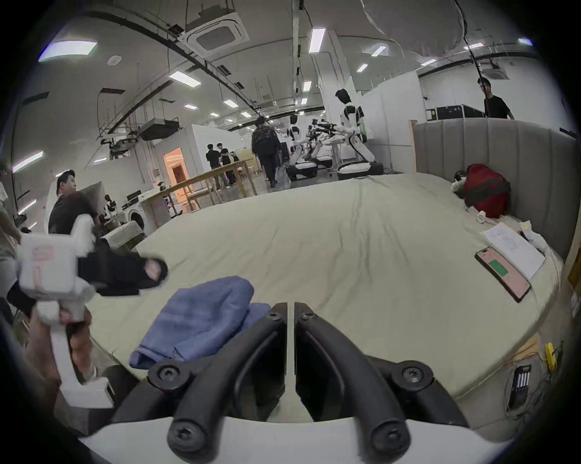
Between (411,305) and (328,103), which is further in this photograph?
(328,103)

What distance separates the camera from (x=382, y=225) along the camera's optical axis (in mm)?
447

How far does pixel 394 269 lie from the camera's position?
292 mm

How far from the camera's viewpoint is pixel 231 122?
6.76 metres

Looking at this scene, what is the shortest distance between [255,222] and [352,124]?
7.075 feet

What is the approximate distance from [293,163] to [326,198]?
325.8 centimetres

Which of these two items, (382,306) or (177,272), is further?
(177,272)

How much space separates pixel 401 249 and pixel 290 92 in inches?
349.39

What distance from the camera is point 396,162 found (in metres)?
2.58

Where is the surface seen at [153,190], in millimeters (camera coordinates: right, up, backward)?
(-2283, 704, -2218)

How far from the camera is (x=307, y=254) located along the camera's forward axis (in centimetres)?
40.4

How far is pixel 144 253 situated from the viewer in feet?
2.21

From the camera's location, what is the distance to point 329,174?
3.68 m

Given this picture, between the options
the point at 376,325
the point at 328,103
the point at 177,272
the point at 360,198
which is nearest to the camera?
the point at 376,325

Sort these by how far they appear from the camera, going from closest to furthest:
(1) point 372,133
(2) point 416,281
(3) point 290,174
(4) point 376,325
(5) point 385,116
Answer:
(4) point 376,325 < (2) point 416,281 < (5) point 385,116 < (1) point 372,133 < (3) point 290,174

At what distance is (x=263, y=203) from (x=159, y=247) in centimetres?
60.7

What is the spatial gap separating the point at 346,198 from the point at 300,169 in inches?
121.81

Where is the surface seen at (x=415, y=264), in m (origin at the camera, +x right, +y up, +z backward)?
(0.253, -0.066, -0.283)

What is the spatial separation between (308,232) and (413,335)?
388 mm

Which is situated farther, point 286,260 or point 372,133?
point 372,133

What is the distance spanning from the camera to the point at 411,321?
7.39 inches

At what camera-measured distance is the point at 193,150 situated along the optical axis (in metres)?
5.72

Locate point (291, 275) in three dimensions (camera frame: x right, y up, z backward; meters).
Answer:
(0.002, -0.090, -0.349)
